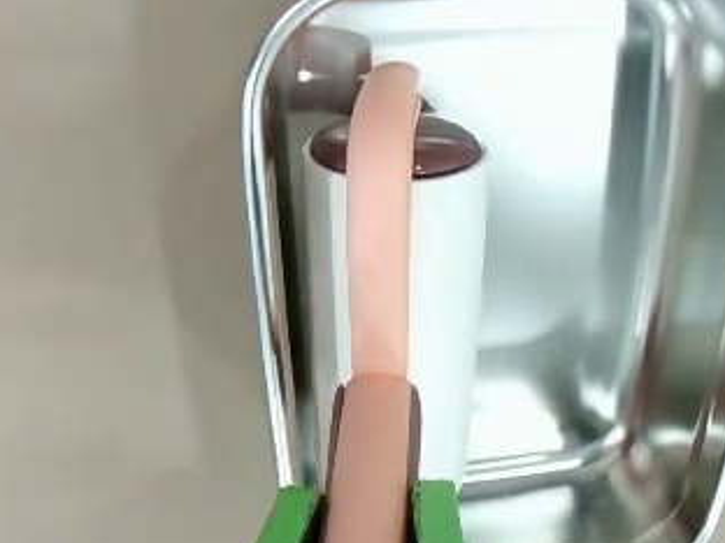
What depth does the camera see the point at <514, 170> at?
Estimated at 23.0 centimeters.
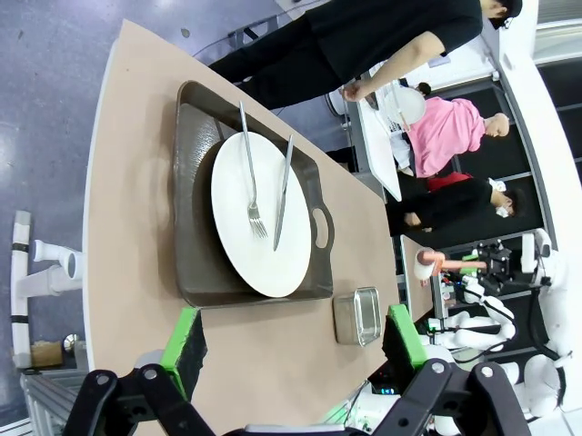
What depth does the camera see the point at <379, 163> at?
Estimated at 146.3 centimeters.
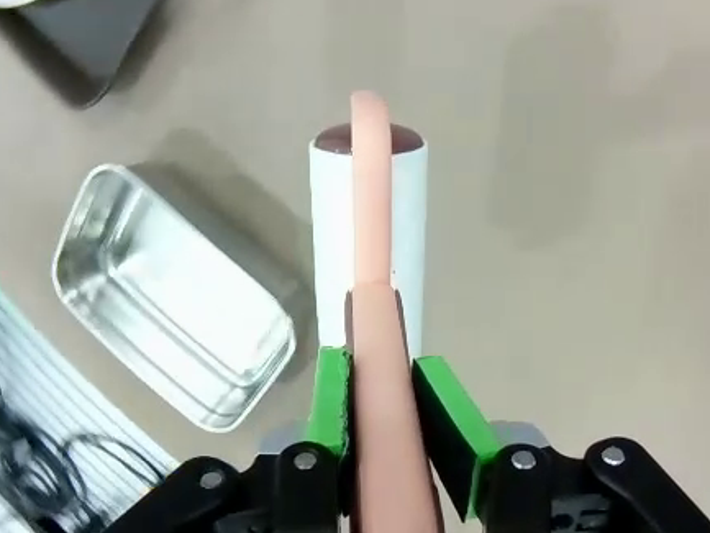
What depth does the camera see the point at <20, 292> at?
Estimated at 51.3 centimeters.
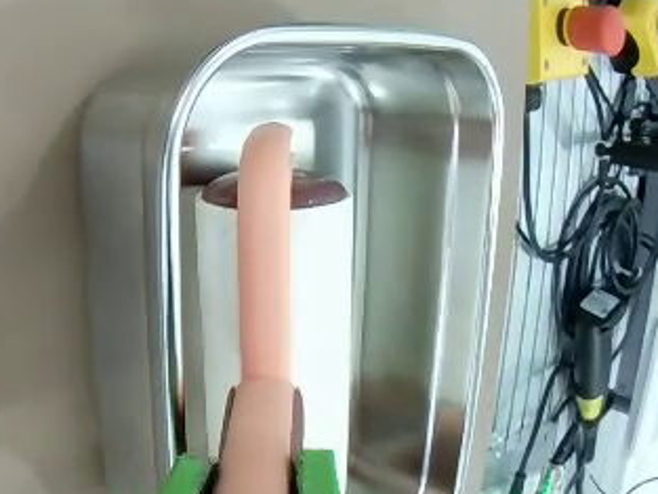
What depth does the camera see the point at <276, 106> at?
Estimated at 23.8 centimeters.
